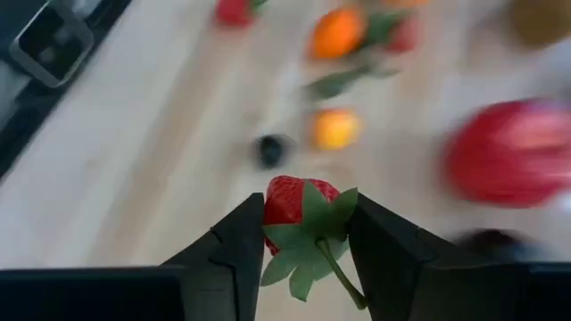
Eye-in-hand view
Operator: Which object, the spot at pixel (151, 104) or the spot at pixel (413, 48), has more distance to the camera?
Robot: spot at pixel (413, 48)
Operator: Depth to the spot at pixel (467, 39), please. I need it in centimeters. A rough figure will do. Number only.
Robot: 28
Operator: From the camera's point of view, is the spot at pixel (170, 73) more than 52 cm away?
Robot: No
